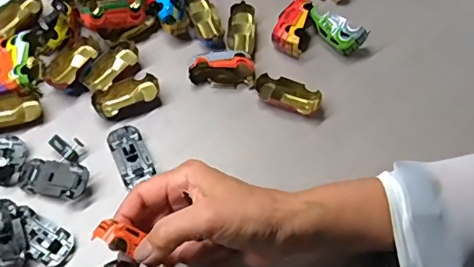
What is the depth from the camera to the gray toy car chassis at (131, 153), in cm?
44.0
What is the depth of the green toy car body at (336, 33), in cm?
50.6
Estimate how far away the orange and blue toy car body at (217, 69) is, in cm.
47.8
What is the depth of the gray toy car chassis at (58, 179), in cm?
42.2
